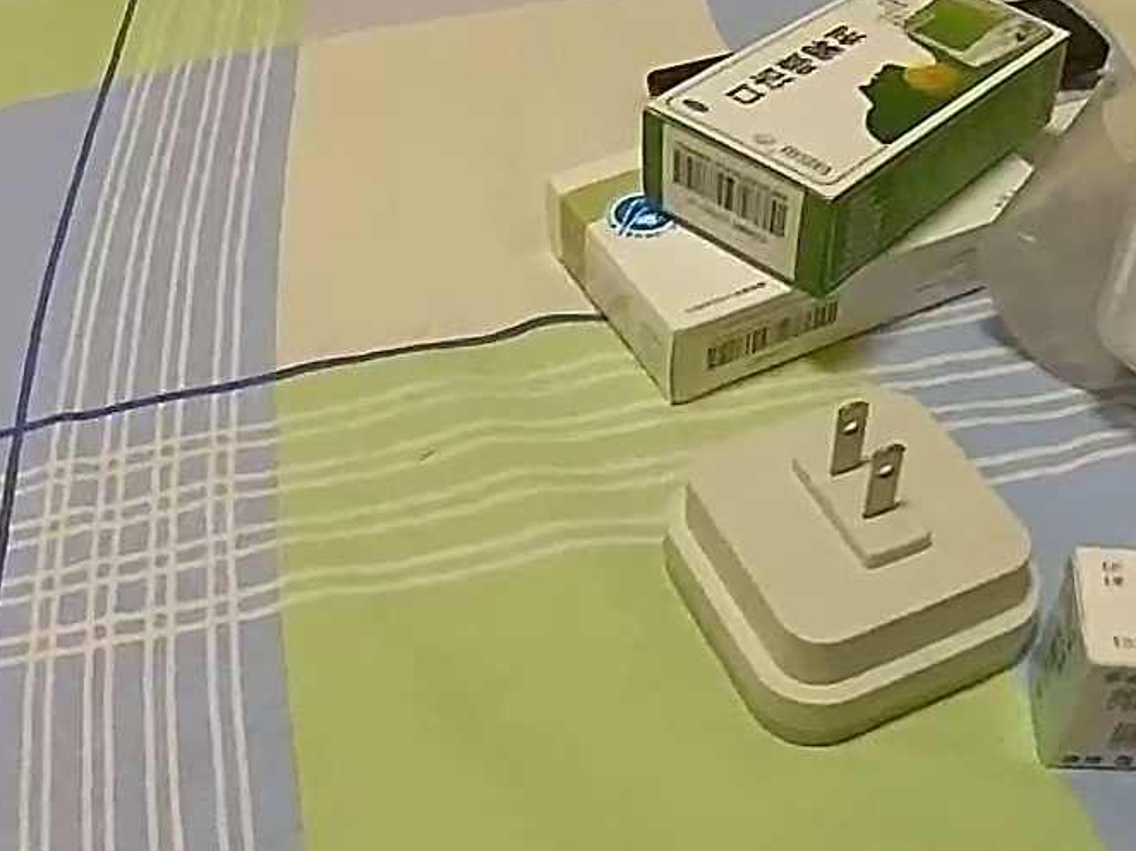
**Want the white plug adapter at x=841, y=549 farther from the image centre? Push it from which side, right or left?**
left

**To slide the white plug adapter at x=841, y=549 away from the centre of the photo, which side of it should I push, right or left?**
left

